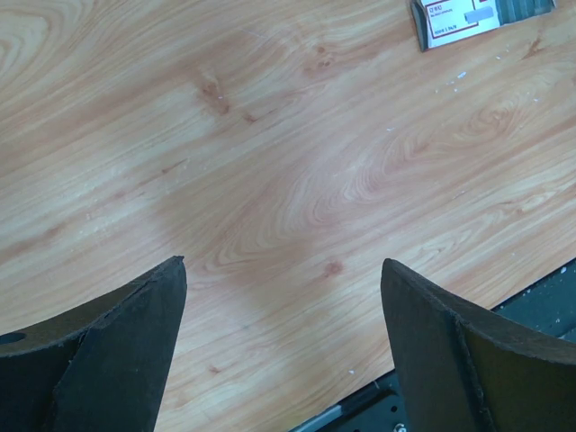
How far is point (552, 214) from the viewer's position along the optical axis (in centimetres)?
37.0

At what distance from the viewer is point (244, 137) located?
304 mm

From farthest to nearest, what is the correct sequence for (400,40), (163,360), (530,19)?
(530,19) > (400,40) > (163,360)

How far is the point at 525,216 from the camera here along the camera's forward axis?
36.4cm

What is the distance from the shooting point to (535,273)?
1.229 feet

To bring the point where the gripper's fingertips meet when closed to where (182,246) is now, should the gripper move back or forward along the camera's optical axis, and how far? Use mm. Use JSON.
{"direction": "forward", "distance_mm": 156}

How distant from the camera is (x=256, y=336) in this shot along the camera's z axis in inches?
12.87

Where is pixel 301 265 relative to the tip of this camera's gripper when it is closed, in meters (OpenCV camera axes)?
(0.014, 0.023, 0.178)

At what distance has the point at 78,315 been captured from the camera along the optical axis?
0.088 metres

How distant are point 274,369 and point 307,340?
0.038 meters

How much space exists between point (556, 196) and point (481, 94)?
0.127 metres

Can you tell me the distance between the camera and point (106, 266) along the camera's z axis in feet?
0.969

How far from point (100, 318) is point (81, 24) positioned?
26.4 cm

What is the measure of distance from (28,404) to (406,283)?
3.83 inches

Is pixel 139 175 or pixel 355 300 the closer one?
pixel 139 175

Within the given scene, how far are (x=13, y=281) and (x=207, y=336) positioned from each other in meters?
0.150

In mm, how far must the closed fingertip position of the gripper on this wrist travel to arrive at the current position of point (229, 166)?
171

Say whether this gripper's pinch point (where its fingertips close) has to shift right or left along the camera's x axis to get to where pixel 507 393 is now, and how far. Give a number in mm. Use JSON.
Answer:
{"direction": "right", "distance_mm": 39}

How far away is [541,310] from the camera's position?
0.379 metres

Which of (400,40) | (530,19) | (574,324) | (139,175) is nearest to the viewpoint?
(139,175)

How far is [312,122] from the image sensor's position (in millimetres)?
312

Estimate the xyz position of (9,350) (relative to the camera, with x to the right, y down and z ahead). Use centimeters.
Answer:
(-4.4, 2.1, 6.0)

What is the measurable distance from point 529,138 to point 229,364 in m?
0.335

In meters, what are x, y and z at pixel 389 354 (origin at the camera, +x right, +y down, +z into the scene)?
(0.093, 0.127, 0.355)

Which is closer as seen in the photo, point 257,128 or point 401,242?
point 257,128

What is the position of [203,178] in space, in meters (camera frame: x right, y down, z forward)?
(-0.065, -0.029, 0.301)

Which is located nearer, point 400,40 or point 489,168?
point 400,40
